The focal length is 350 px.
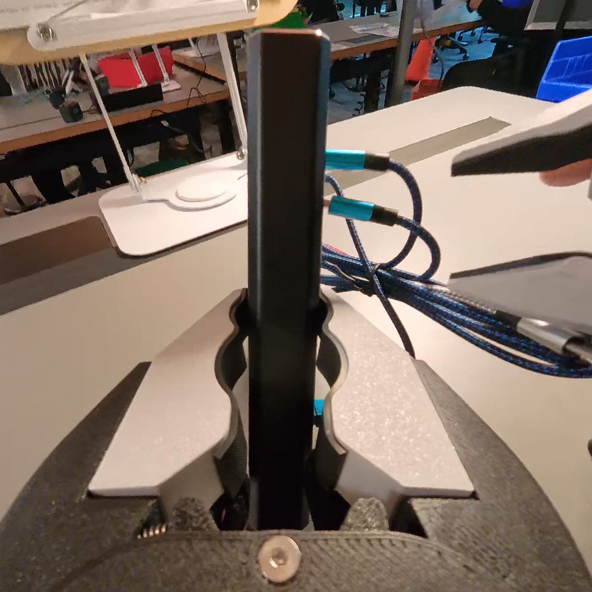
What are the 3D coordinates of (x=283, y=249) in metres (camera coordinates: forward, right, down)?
(0.110, -0.004, -0.014)

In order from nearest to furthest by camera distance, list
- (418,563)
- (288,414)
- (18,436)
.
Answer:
1. (418,563)
2. (288,414)
3. (18,436)

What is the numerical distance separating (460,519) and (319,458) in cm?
3.1

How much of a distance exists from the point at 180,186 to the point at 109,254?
12.8 cm

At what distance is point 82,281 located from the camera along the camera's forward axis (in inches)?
12.22

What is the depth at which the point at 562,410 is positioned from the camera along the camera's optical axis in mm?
202

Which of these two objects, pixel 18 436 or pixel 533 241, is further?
pixel 533 241

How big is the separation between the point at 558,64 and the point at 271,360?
814 mm

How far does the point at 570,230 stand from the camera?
0.34 m

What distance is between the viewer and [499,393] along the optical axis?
0.694 ft

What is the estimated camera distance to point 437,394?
0.274 feet

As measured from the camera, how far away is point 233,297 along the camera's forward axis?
0.403 ft

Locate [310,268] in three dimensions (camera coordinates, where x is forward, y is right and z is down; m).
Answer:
(0.112, 0.004, -0.008)

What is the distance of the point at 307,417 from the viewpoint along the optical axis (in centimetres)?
12.1

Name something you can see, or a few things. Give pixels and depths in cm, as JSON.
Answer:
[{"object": "table", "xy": [44, 358], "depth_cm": 24.3}, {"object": "hub", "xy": [286, 188], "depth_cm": 10.7}]

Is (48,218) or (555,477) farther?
(48,218)

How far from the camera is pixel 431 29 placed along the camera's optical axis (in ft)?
6.33

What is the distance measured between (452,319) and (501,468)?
67mm
